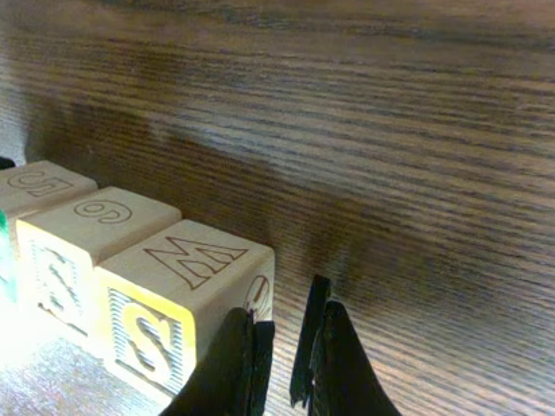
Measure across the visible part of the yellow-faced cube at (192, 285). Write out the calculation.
Actual size: about 4.3 cm
Edge pixels: (105, 355), (249, 241)
Size in the image = sqrt((249 - 105)^2 + (355 - 241)^2) = 184 px
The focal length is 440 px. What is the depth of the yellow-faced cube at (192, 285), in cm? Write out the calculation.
Distance from the camera = focal length * actual size / size in the image = 440 * 4.3 / 184 = 10.3 cm
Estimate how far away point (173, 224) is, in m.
0.12
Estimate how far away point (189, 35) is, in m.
0.10
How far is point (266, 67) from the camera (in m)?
0.10
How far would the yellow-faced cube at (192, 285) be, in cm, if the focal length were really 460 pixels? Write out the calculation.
Distance from the camera = focal length * actual size / size in the image = 460 * 4.3 / 184 = 10.8 cm
